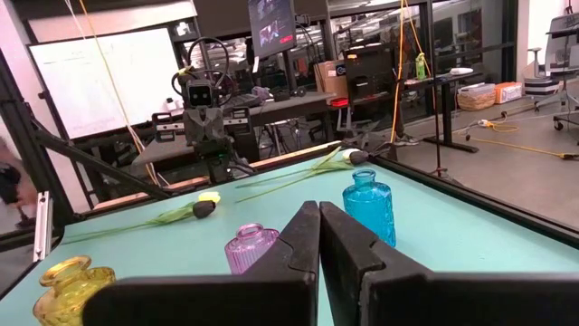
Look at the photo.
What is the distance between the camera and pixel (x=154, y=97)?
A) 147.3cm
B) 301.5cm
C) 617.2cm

B)

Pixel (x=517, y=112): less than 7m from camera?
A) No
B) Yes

B)

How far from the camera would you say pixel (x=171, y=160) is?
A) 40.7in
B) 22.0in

A)

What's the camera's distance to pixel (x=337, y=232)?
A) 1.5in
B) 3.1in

B)

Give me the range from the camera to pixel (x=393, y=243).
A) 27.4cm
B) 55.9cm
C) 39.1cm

C)

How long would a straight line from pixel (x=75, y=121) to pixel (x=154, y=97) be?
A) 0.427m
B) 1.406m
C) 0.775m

C)

